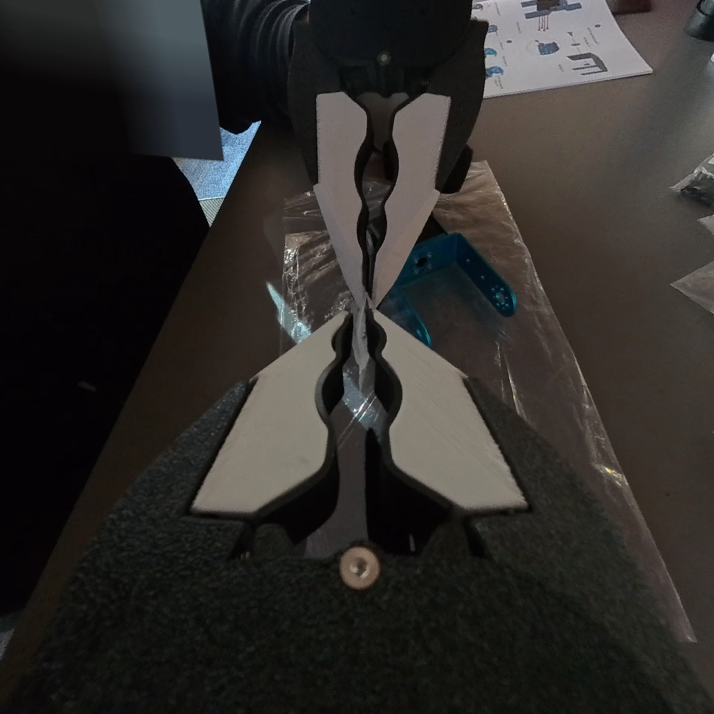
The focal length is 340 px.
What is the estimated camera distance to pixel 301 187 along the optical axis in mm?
305

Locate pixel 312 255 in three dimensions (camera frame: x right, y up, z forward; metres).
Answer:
(-0.034, 0.080, 0.265)

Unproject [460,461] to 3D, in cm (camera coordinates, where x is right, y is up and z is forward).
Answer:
(2.2, -2.2, 7.2)

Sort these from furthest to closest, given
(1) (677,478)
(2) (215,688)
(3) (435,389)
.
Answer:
(1) (677,478) > (3) (435,389) > (2) (215,688)

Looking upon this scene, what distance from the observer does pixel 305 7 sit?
0.253 m

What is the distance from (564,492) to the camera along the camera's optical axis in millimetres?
66

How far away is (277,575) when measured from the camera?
5.2 centimetres

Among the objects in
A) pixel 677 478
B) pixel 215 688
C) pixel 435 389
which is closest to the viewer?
pixel 215 688

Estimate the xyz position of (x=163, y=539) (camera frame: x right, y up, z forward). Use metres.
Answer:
(-0.033, -0.031, 0.061)

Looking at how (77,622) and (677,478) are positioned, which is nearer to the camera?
(77,622)

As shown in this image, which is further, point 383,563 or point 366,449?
point 366,449

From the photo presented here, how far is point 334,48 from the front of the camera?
0.499 ft

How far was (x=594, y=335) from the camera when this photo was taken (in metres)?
0.198

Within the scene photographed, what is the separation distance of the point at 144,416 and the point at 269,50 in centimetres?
30.8

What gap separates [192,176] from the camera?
1700 mm

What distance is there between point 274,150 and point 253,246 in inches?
5.12

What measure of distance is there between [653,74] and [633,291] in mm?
258

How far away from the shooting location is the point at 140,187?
261mm

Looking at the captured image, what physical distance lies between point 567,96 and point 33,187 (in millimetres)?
417

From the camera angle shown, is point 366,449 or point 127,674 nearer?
point 127,674

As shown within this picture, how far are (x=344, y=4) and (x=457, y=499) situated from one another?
20.4cm

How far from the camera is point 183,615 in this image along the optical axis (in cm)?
4.8

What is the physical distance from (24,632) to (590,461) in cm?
29.1
